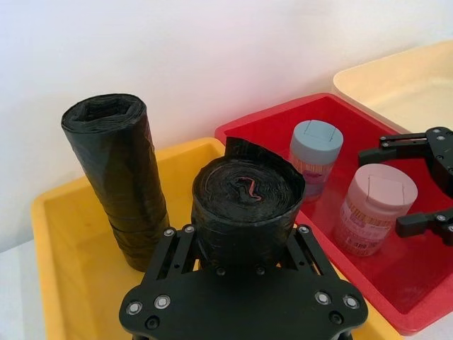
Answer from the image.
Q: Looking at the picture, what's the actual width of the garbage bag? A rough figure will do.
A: approx. 5 centimeters
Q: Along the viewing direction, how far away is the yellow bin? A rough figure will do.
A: approx. 23 centimeters
